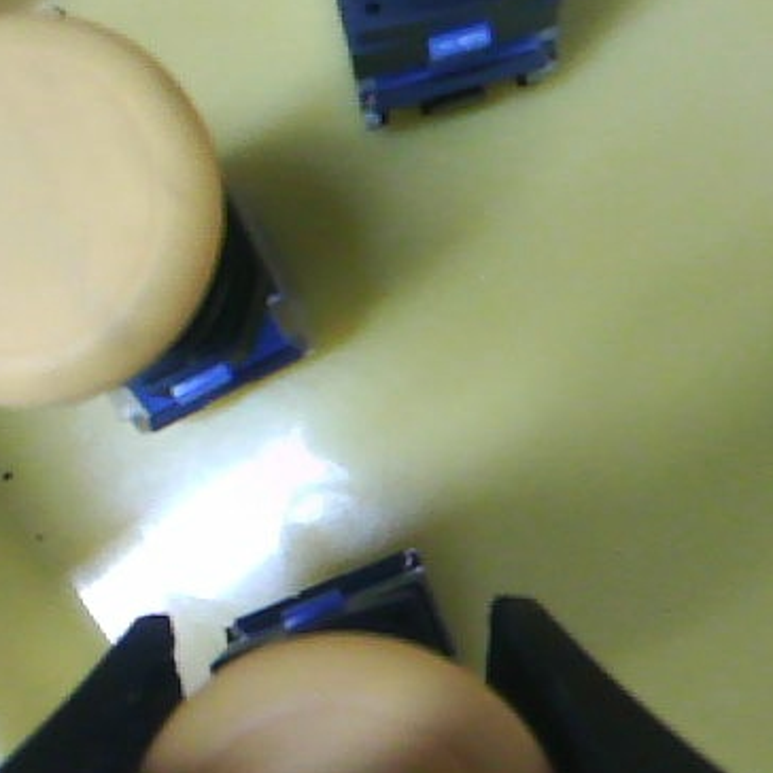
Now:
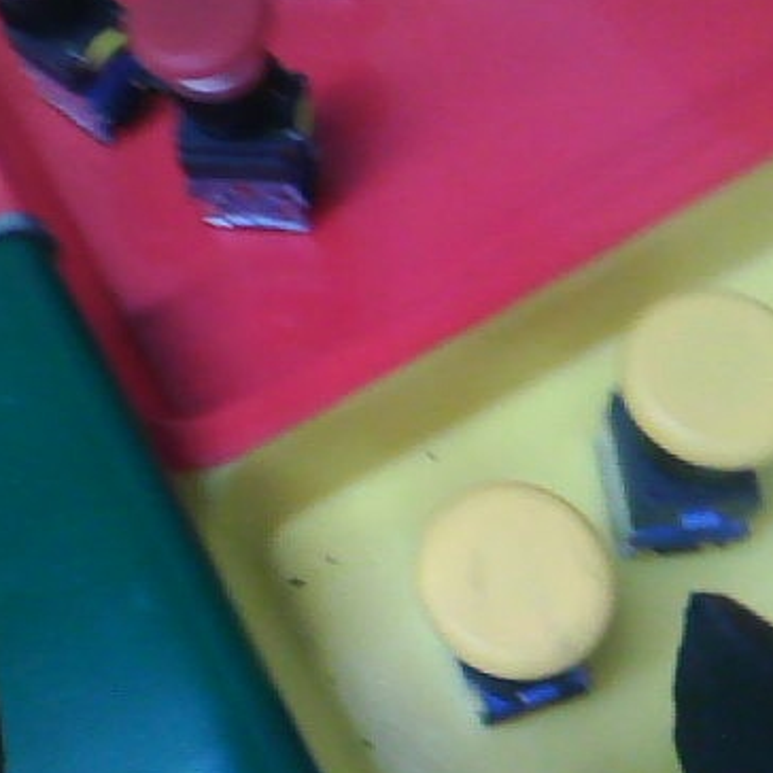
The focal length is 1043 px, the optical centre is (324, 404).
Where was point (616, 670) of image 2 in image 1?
[365, 315]
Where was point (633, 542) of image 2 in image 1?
[379, 100]
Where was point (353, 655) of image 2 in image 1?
out of view
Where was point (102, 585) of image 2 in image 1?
out of view
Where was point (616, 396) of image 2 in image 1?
out of view
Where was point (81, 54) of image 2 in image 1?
out of view
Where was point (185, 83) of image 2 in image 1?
out of view
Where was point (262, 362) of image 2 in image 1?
out of view
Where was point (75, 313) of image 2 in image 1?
out of view
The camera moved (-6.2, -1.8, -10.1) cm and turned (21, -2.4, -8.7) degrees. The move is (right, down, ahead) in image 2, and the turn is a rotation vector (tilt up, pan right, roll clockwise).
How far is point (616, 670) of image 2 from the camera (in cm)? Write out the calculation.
Same point in image 1: (365, 315)
Lens distortion: small
Corrected for the turn = (365, 315) rotated by (-21, 2.4, 8.7) degrees = (395, 716)
Parallax in x = 395 - 616 = -221 px
Pixels from centre = 395 - 324 = 71 px
Depth = (focal length * move right - pixels from centre * move ahead) / parallax = (1043 * (-6.2) - 71 * (-10.1)) / (-221) = (-6466.6 - (-717.1)) / (-221) = -5749.5 / (-221) = 26.0 cm
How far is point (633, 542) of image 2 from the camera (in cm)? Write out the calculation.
Same point in image 1: (379, 100)
Lens distortion: small
Corrected for the turn = (379, 100) rotated by (-21, 2.4, 8.7) degrees = (436, 504)
Parallax in x = 436 - 633 = -197 px
Pixels from centre = 436 - 324 = 112 px
Depth = (focal length * move right - pixels from centre * move ahead) / parallax = (1043 * (-6.2) - 112 * (-10.1)) / (-197) = (-6466.6 - (-1131.2)) / (-197) = -5335.4 / (-197) = 27.1 cm
